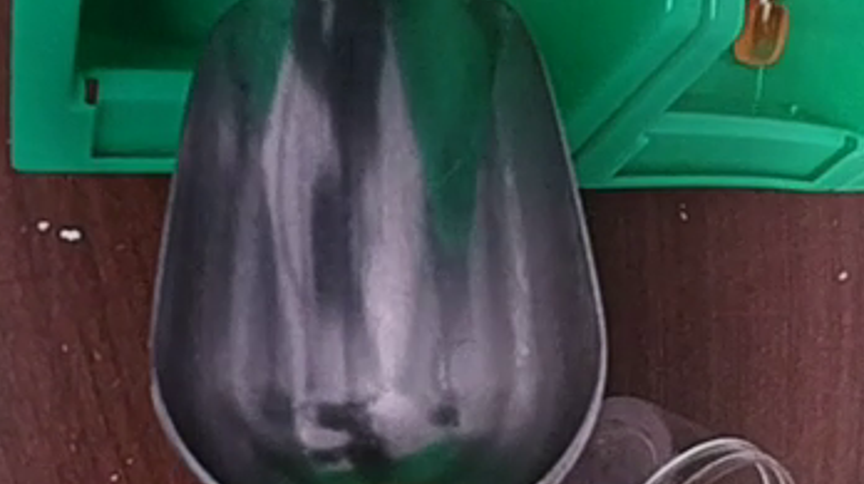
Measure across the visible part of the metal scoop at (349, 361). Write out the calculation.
Actual size ≈ 5.5 cm
Opposite edges: (155, 361), (604, 361)
Size in the image = 604 - 155 = 449 px
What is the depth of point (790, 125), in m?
0.220
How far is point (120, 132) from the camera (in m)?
0.151
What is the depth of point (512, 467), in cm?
9.1
